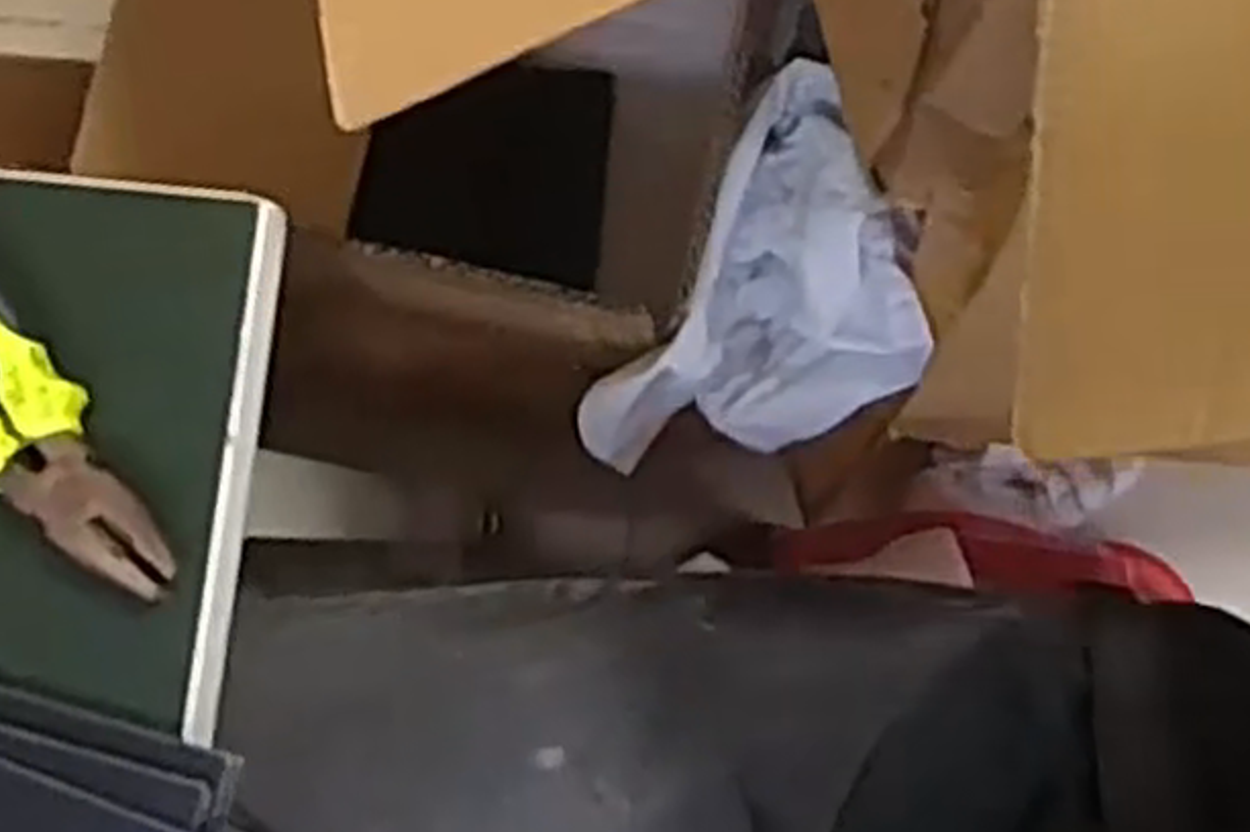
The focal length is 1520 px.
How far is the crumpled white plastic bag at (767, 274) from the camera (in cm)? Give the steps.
Opposite edges: (830, 67), (599, 463)
Physical size ≈ 21.4 cm
Apparent size = √((830 − 599)² + (463 − 67)²) = 458 px
Distance = focal length × physical size ÷ apparent size = 1520 × 21.4 ÷ 458 = 71.0 cm
